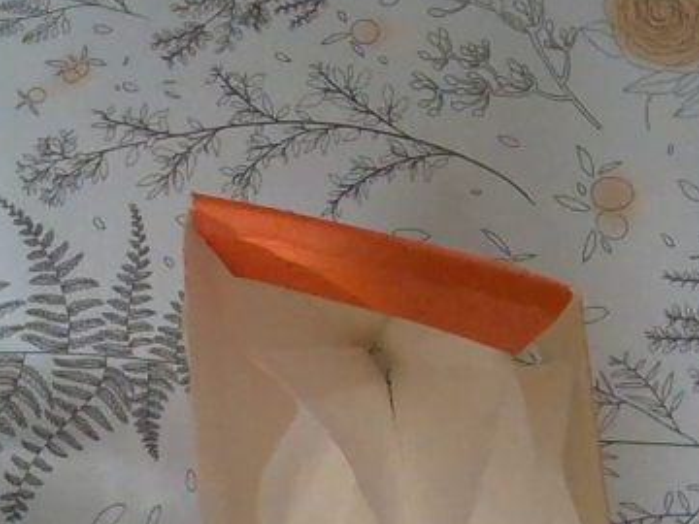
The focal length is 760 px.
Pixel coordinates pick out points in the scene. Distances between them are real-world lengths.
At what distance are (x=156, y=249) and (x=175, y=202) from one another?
1.6 centimetres

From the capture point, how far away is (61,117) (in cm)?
24.4

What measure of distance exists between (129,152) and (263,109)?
1.76 inches

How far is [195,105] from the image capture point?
245mm

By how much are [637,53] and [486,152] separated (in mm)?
60

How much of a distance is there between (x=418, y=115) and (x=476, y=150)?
2.2cm

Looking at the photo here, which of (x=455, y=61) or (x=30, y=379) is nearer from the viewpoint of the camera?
(x=30, y=379)

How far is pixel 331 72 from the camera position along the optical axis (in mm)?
247

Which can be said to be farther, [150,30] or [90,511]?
[150,30]

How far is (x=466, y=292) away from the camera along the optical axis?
97 mm

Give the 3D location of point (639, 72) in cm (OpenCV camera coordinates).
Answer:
(9.3, -6.0, 24.6)

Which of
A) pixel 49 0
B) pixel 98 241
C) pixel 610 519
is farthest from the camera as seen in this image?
pixel 49 0

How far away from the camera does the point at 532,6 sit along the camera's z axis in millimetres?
252

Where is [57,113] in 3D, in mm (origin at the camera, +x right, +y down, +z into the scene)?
(-95, -48, 245)

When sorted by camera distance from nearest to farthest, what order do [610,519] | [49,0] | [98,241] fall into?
[610,519] → [98,241] → [49,0]

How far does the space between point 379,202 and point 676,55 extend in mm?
108

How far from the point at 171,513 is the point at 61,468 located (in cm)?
3.6

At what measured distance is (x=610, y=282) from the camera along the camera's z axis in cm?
22.9

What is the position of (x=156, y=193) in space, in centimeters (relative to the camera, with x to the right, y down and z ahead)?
(-6.1, -2.2, 23.8)

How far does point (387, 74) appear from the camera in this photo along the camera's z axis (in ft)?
0.809

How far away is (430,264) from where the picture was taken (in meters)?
0.097

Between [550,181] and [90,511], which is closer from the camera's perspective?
[90,511]

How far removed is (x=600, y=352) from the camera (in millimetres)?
224
